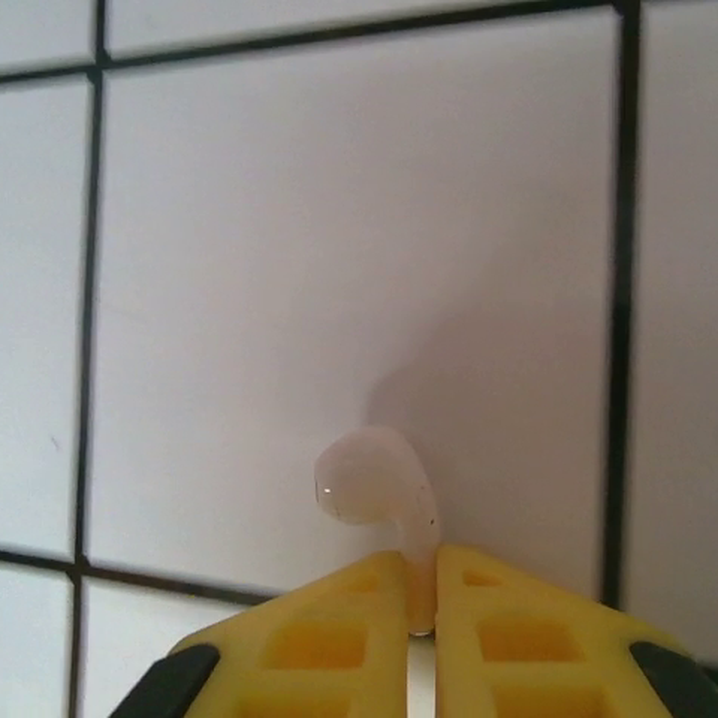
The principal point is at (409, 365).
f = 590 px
How far is the white stemmed earbud from the closed-fingertip point along each camera axis (x right, y up, z backward)? Report x, y, z in inches, measured from the fingertips.
=> (-0.3, 0.6, -0.1)
What are the components, in inches, of the vector that starts at the fingertips and ends at the tile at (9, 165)? Use camera axes x right, y up, z backward.
=> (-3.4, 3.0, -1.1)
